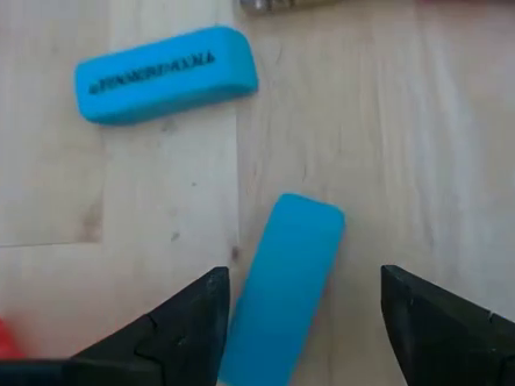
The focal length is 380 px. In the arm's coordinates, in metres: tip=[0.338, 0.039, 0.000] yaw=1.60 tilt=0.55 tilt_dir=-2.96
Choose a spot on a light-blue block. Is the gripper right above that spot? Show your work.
Light-blue block: at (281, 292)
Spot straight below the gripper: (301, 279)
Error right in the picture ~ -0.006 m
Error up in the picture ~ -0.004 m
Picture right, in the arm's axes = (cos(yaw), sin(yaw)) = (cos(1.60), sin(1.60)) = (-0.029, 1.000)
Picture up, in the arm's axes = (-sin(yaw), cos(yaw)) = (-1.000, -0.029)
Move = error right * picture right + error up * picture up = -0.006 * (-0.029, 1.000) + (-0.004) * (-1.000, -0.029) = (0.004, -0.006) m
Target = tip + move = (0.338, 0.039) + (0.004, -0.006) = (0.342, 0.033) m
Length of the move = sqrt(0.004**2 + (-0.006)**2) = 0.007 m
Lined up (within 0.02 m)? 0.007 < 0.02, so yes
